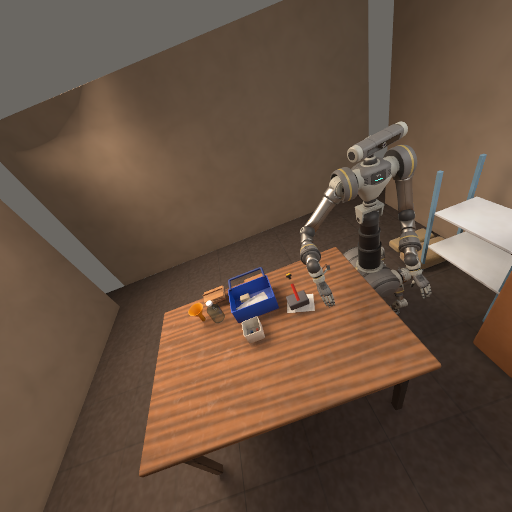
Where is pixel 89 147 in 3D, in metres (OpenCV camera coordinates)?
(-1.945, -1.267, 2.635)

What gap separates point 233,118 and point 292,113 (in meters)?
0.75

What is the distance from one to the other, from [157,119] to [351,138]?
2.55 m

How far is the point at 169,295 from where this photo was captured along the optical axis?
3.26m

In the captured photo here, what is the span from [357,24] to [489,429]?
3774 millimetres

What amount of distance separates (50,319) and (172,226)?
1.76 metres

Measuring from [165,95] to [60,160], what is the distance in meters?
1.46

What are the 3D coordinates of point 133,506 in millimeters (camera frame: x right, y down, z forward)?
(-869, 1777, 1600)

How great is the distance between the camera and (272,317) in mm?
1487

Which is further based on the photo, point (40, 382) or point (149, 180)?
point (149, 180)

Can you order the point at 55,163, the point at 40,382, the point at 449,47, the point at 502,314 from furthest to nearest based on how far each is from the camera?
the point at 55,163
the point at 40,382
the point at 449,47
the point at 502,314

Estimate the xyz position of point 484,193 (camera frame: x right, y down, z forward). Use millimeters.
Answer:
(1951, -534, 1926)

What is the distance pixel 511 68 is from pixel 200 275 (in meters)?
3.50

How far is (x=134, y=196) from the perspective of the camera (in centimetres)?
304.4

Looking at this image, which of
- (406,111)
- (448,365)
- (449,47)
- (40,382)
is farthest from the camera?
(406,111)

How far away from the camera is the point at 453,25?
1.69 m

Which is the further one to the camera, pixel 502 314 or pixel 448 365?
pixel 448 365

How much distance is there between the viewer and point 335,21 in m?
2.43

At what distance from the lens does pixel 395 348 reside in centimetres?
112.4

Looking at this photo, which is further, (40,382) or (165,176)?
(165,176)

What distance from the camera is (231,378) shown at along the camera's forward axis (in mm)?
1267

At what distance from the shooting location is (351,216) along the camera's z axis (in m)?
3.33

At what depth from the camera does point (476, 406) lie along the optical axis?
1.44 meters
